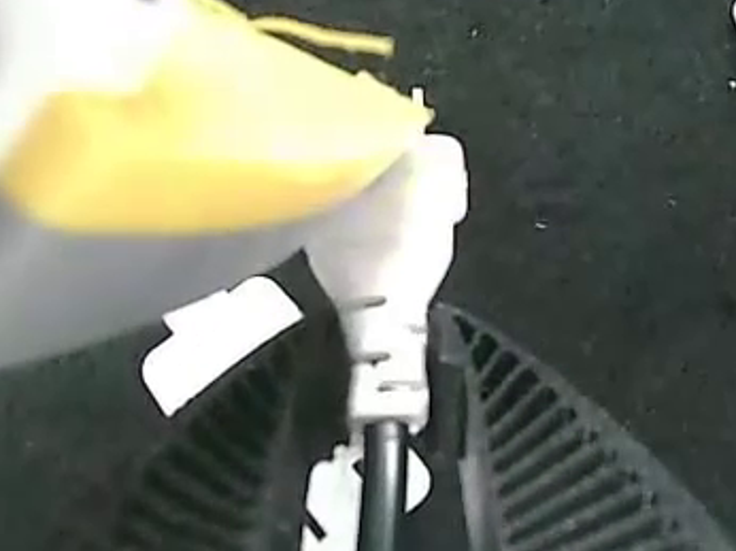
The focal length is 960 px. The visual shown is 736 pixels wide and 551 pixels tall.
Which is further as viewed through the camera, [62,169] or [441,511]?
[441,511]

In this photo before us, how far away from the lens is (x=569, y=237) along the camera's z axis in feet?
0.642

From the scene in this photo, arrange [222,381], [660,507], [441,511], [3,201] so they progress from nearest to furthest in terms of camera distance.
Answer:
[3,201]
[660,507]
[222,381]
[441,511]

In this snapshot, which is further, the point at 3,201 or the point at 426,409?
the point at 426,409

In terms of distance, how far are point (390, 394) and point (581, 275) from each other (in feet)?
0.277

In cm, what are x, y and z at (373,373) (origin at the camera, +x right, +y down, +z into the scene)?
(0.1, 1.2, 12.4)

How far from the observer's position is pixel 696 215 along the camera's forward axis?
0.646 feet

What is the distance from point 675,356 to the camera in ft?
0.633

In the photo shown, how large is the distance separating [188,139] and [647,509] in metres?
0.056

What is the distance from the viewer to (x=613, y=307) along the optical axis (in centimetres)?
19.4

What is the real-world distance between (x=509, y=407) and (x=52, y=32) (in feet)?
0.227

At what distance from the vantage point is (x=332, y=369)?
123 millimetres

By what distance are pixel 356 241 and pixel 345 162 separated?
0.119 feet

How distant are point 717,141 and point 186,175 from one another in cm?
15.6

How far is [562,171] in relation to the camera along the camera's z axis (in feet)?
0.649

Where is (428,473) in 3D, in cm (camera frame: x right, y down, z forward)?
(1.2, 3.8, 18.7)

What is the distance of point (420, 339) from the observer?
0.127 metres

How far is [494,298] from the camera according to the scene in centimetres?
19.4

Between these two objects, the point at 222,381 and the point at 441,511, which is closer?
the point at 222,381

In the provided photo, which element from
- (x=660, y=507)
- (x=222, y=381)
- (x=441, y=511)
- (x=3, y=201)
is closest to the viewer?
(x=3, y=201)

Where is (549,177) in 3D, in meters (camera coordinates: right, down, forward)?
(0.038, -0.020, 0.197)

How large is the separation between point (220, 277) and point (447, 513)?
0.116 meters

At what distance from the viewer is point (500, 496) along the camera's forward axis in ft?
0.321
